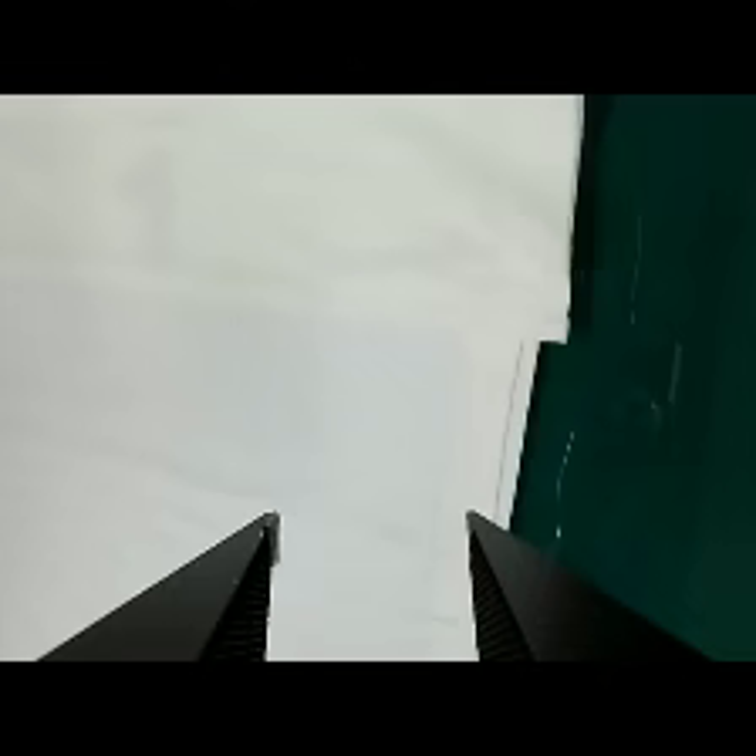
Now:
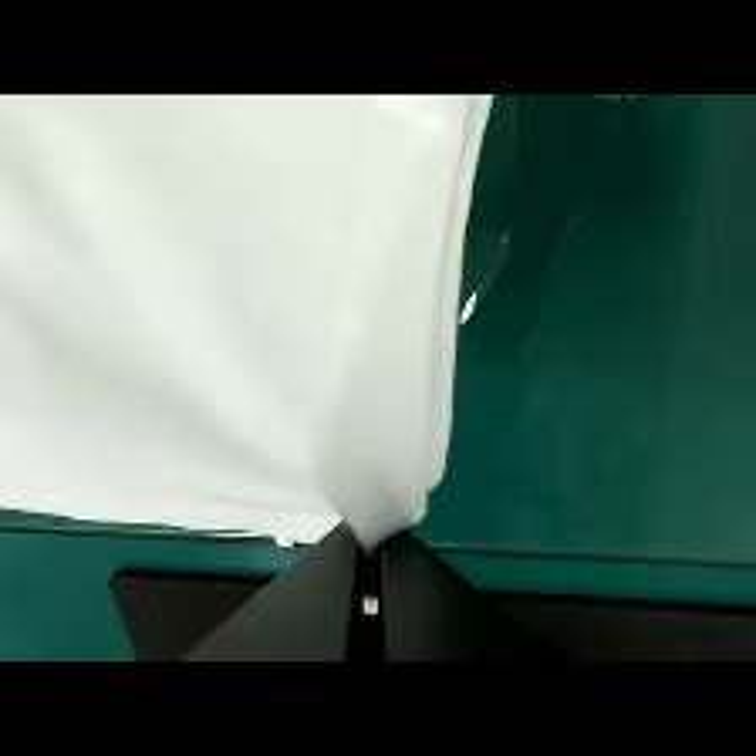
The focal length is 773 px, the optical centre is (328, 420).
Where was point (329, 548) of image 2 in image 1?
on the gripper
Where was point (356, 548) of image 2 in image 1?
on the gripper
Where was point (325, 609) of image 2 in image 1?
on the gripper
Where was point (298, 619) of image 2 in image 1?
on the gripper
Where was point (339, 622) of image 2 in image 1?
on the gripper
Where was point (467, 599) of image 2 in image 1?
on the gripper
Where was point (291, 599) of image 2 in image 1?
on the gripper
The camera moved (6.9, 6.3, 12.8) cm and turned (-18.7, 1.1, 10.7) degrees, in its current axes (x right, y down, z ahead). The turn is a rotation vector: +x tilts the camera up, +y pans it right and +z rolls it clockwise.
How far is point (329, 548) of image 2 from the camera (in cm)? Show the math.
Same point in image 1: it moves with the camera, so can't triangulate
Depth by eye: about 14.4 cm
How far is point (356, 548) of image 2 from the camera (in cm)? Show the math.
Same point in image 1: it moves with the camera, so can't triangulate
Depth by eye: about 14.6 cm
